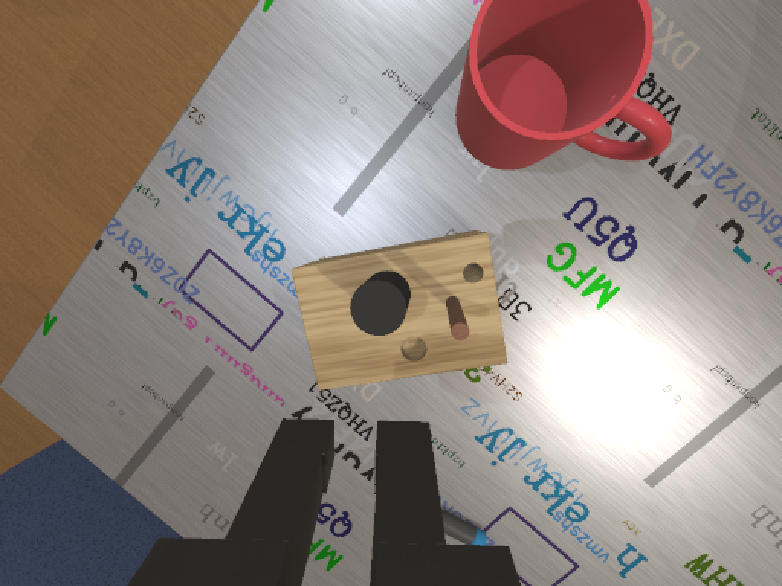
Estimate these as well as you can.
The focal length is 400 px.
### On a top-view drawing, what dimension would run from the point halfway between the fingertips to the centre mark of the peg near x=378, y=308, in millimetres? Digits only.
23

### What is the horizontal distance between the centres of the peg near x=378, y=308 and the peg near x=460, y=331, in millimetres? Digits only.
35

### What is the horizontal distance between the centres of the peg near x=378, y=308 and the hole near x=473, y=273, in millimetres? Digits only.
47

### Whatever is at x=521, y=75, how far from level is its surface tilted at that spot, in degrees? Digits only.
0

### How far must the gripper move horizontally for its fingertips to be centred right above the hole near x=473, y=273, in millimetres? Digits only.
55

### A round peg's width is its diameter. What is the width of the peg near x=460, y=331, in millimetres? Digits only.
7

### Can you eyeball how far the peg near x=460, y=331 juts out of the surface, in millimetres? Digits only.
60

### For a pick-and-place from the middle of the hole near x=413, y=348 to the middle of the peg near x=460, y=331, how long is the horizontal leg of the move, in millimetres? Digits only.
34

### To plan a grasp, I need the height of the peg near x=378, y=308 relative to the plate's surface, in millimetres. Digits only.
38

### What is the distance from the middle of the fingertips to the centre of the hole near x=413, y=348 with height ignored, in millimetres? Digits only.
14

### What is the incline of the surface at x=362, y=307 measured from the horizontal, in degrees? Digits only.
0

